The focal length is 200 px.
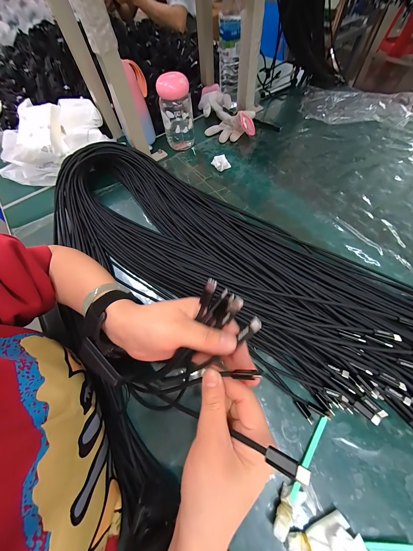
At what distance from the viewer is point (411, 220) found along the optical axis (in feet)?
1.208

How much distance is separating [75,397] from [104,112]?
642 mm

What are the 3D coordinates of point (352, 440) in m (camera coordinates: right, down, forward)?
(0.167, 0.189, 0.227)

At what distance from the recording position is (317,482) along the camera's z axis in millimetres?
214

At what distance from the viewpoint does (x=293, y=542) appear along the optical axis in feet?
0.630

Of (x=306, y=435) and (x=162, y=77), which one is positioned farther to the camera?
(x=162, y=77)

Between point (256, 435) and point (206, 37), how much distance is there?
2.832ft

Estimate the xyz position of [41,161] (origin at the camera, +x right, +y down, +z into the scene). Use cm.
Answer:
(-38.7, -26.7, 46.6)

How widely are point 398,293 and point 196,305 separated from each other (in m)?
0.316

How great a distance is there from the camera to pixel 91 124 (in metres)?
0.488

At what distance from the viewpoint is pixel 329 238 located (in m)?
0.359

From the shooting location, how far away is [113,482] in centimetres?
19.5

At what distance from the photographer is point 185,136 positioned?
1.673 ft

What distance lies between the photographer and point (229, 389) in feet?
0.549

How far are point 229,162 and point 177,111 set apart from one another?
0.498 feet

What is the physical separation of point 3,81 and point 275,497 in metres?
1.239

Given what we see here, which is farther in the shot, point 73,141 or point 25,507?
point 73,141

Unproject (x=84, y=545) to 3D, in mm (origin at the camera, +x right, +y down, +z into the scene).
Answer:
(-94, 208, 153)

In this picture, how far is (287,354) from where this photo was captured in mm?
255

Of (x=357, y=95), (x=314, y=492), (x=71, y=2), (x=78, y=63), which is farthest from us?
(x=357, y=95)

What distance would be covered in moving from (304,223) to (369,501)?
0.379 m

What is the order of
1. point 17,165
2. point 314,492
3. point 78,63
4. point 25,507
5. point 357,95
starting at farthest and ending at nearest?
point 357,95
point 17,165
point 78,63
point 314,492
point 25,507
